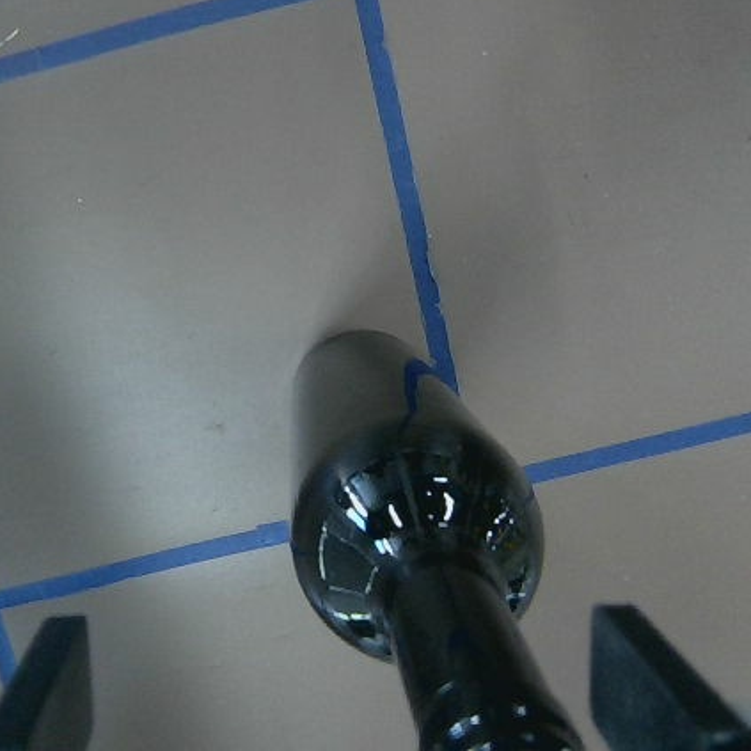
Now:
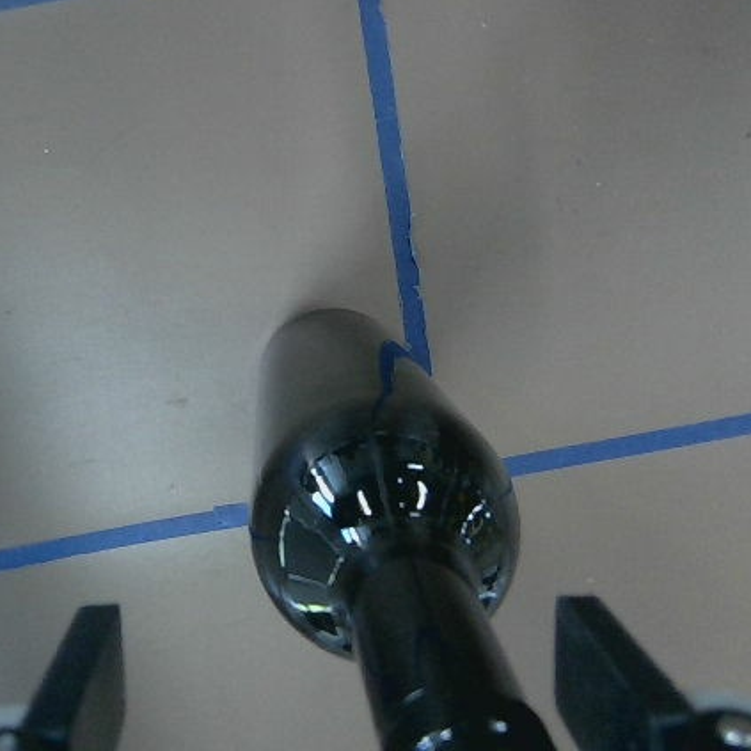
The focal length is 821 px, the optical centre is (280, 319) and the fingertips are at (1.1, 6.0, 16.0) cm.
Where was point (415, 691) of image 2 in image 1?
[446, 683]
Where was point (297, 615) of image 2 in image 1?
[339, 623]
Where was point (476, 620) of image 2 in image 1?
[503, 620]
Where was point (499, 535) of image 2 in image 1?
[524, 539]
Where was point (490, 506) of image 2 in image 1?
[514, 514]
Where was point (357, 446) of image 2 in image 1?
[386, 463]
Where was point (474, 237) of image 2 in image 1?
[490, 253]
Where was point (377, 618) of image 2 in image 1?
[411, 622]
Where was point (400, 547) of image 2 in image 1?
[430, 556]
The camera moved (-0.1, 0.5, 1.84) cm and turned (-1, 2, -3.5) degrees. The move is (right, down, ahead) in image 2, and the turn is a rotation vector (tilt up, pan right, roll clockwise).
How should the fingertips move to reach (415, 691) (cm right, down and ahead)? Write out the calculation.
Same point in image 1: (446, 683)
Lens distortion: small
Without the rotation = (446, 683) rotated by (1, -2, 3.5) degrees = (394, 672)
Parallax in x = 394 − 415 = -21 px
Pixels from centre = 394 − 280 = 114 px
Depth = (focal length × move right − pixels from centre × move ahead) / parallax = (821 × (-0.1) − 114 × 1.84) / (-21) = (-82.1 − 209.76) / (-21) = -291.86 / (-21) = 13.9 cm
Right of the camera = (x − centre x) × depth / focal length = (415 − 280) × 13.9 / 821 = 2.3 cm
Down from the camera = (y − centre y) × depth / focal length = (691 − 319) × 13.9 / 821 = 6.3 cm
Offset = (right, down, depth) − fingertips = (2.3, 6.3, 13.9) − (1.1, 6.0, 16.0) = (1.2, 0.3, -2.1) cm
If I closed now, would that point be between the fingertips? yes
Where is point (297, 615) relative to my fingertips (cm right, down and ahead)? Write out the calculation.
Same point in image 1: (339, 623)
Lens distortion: small
Without the rotation = (339, 623) rotated by (1, -2, 3.5) degrees = (292, 609)
Parallax in y = 609 − 615 = -6 px, too small to triangulate
Depth by eye ≈ 20.3 cm
Right of the camera = (x − centre x) × depth / focal length = (297 − 280) × 20.3 / 821 = 0.4 cm
Down from the camera = (y − centre y) × depth / focal length = (615 − 319) × 20.3 / 821 = 7.3 cm
Offset = (right, down, depth) − fingertips = (0.4, 7.3, 20.3) − (1.1, 6.0, 16.0) = (-0.7, 1.3, 4.3) cm
If I closed now, would that point be between the fingertips? no
